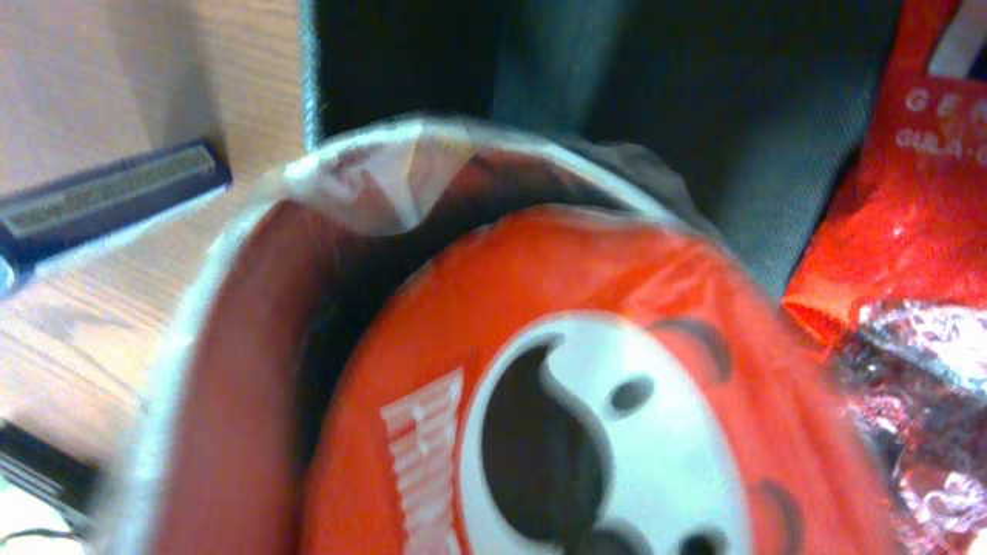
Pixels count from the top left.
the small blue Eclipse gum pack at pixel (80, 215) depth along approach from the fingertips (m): 0.071
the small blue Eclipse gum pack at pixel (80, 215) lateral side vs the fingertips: left
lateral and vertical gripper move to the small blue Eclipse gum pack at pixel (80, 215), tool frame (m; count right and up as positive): [-0.124, 0.025]
